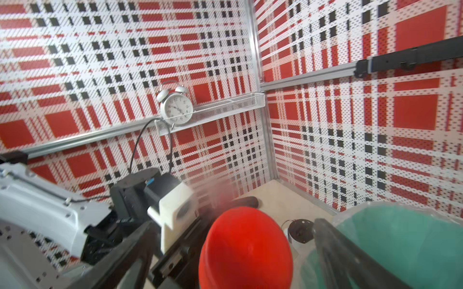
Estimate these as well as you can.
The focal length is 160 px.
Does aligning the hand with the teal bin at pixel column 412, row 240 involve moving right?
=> Yes
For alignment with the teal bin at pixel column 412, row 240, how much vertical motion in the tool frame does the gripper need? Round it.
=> 13 centimetres down
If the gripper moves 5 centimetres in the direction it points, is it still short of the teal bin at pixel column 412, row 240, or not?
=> Yes
